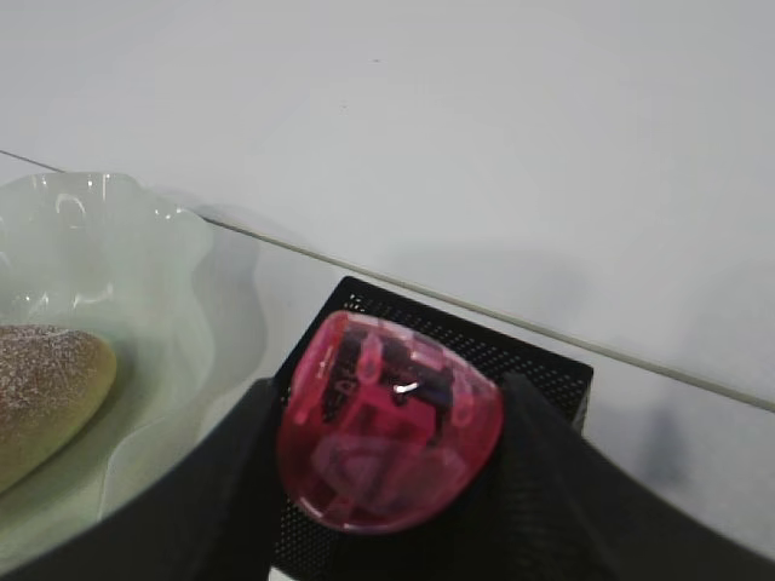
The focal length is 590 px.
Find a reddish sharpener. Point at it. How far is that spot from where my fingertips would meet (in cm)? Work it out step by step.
Where the fingertips would meet: pixel (383, 391), depth ≈ 12.1 cm
Reddish sharpener: pixel (391, 424), depth ≈ 10.5 cm
Forward = object depth − fingertip depth = 10.5 − 12.1 = -1.6 cm
Right of the fingertips ≈ 0.2 cm
Down from the fingertips ≈ 0.2 cm
Distance = √(forward² + right² + down²) = √((-1.6)² + 0.2² + 0.2²) = 1.6 cm
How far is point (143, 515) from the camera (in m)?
0.07
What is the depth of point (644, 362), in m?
0.25
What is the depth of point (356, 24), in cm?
44.7
